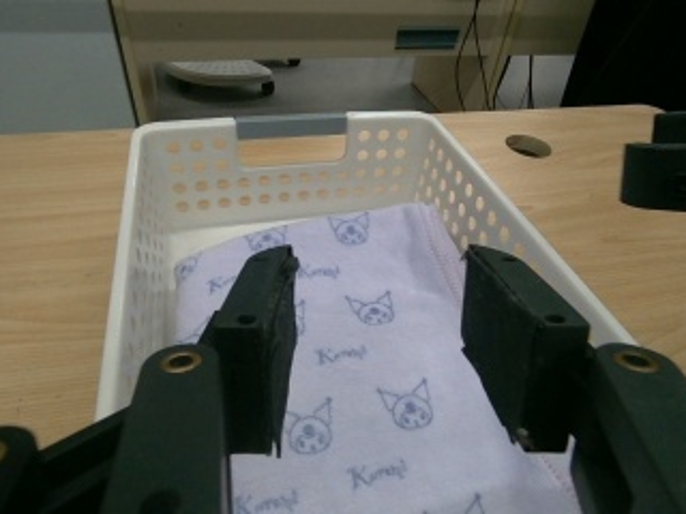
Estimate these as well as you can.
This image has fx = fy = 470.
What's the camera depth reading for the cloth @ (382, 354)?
10.1 inches

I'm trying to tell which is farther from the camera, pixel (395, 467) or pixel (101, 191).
pixel (101, 191)

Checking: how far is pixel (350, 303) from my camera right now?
10.8 inches

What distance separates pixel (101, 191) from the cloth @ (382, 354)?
10.8 inches

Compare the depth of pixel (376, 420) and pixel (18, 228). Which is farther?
pixel (18, 228)

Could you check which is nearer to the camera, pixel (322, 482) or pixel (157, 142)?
pixel (322, 482)

